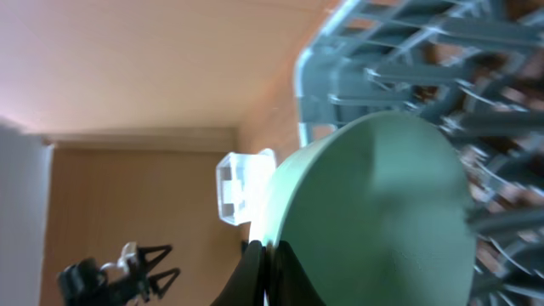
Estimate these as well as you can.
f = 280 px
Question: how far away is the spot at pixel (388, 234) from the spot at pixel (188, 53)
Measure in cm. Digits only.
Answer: 53.2

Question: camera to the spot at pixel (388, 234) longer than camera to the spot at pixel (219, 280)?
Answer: No

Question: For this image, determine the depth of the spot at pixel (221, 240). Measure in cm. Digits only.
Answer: 114.5

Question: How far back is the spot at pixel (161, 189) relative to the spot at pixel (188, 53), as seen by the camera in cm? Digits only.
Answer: 56.6

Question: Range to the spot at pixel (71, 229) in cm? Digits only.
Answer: 102.1

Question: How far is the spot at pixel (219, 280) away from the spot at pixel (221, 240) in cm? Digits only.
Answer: 16.0

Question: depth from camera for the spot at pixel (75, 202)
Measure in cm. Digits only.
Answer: 104.2

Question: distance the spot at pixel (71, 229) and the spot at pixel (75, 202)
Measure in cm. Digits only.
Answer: 9.7

